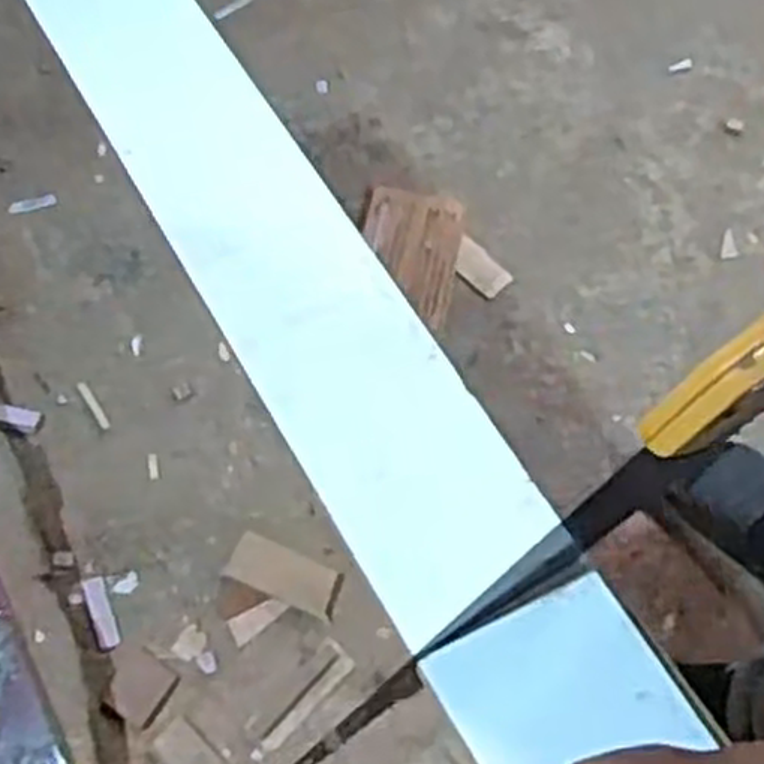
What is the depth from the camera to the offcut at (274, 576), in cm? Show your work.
Edge pixels: (232, 551), (335, 601)
Real span across the line of sight ≈ 12.8 cm
Apparent span = √((335 − 232)² + (601 − 551)²) = 114 px
Focal length ≈ 1060 px
Distance from the camera = focal length × real span ÷ apparent span = 1060 × 12.8 ÷ 114 = 119.0 cm
